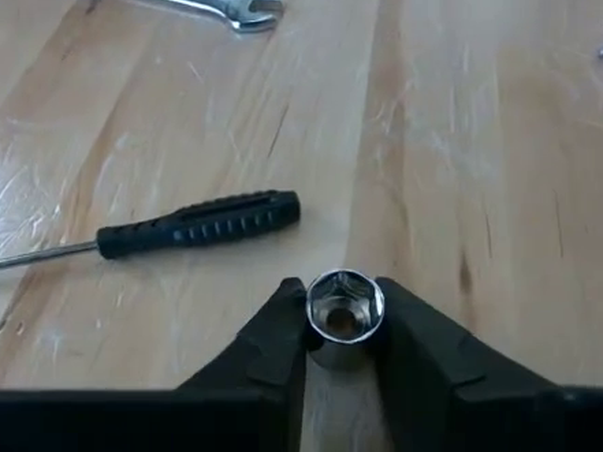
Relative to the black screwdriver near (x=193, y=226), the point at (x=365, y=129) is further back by 2.3 cm.
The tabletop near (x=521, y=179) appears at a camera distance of 12.5 cm.
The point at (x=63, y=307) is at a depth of 11.4 cm.
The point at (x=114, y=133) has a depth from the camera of 14.5 cm.
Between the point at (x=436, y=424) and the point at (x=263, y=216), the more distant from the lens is the point at (x=263, y=216).
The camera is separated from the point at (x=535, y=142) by 13.2 cm.
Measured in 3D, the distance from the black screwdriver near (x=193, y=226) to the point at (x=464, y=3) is 13.5 cm.
